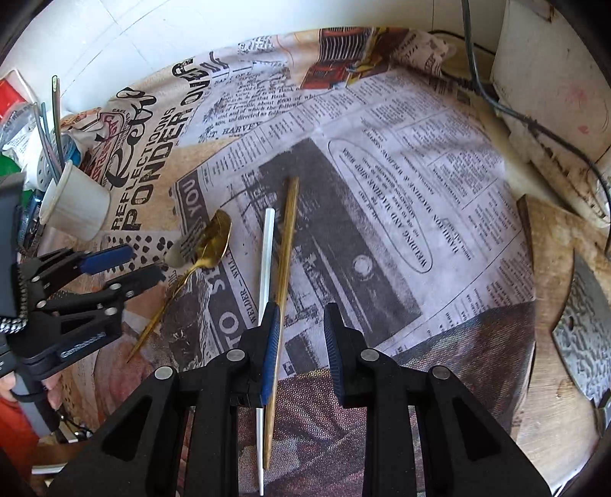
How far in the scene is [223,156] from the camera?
21.3cm

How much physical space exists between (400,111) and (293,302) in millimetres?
203

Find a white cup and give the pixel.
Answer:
[76, 205]

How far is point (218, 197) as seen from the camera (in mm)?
196

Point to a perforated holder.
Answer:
(48, 170)

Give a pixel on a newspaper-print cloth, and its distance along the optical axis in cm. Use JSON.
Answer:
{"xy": [382, 199], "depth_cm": 16.2}

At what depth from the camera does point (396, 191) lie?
0.162m

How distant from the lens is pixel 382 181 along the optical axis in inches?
6.56

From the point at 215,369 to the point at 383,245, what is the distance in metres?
0.129

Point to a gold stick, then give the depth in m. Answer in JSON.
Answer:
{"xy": [287, 245], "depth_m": 0.163}

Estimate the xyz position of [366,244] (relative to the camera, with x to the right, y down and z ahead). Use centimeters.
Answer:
(4.6, -0.5, 15.7)

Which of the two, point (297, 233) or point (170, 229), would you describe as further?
point (170, 229)

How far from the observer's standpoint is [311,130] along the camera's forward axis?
19.8cm

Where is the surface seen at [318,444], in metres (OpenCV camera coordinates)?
(0.013, 0.131, 0.121)

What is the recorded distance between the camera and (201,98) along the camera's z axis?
0.880ft

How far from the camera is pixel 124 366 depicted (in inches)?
6.68

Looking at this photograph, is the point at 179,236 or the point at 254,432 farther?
the point at 179,236

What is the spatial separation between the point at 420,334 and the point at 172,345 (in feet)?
0.619

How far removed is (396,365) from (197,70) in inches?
15.88

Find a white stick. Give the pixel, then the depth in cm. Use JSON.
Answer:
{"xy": [267, 260], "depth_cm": 16.4}

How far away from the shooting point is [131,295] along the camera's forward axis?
0.443 ft
